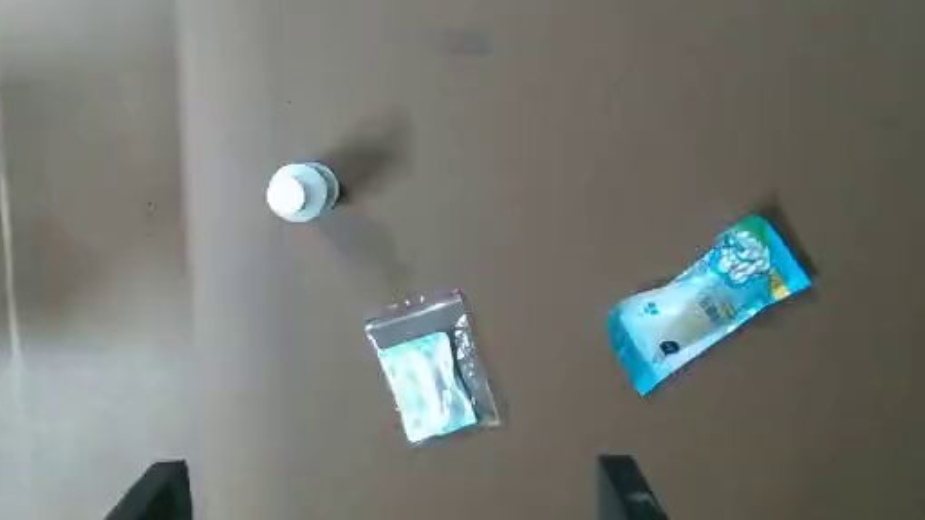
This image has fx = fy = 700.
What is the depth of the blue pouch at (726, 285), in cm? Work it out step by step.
Physical size ≈ 17.4 cm
Opposite edges: (617, 357), (789, 244)
Apparent size = √((789 - 617)² + (357 - 244)²) = 206 px
Depth = focal length × physical size / apparent size = 700 × 17.4 / 206 = 59.1 cm
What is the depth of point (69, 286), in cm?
62.8
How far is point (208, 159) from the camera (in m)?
0.611
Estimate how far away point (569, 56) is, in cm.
59.0
